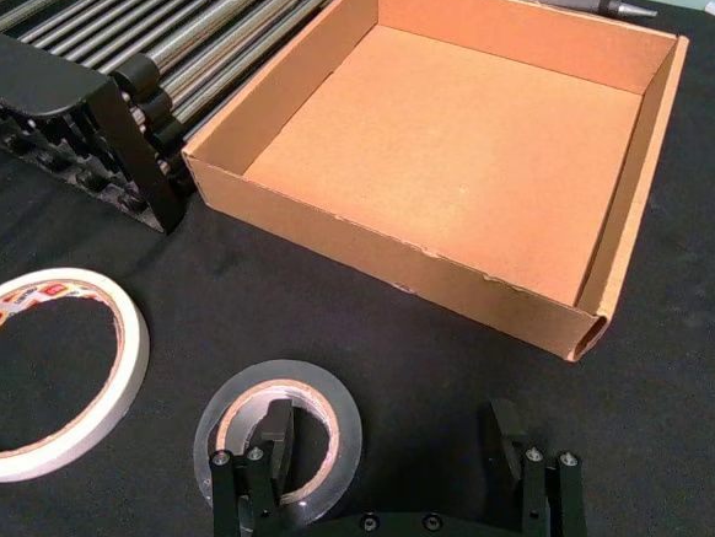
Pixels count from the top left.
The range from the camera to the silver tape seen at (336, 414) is 18.5 cm.
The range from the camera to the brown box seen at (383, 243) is 20.4 cm.
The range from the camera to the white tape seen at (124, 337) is 20.9 cm.
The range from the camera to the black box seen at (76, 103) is 17.9 cm.
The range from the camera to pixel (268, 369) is 19.8 cm.
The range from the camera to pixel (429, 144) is 27.9 cm.
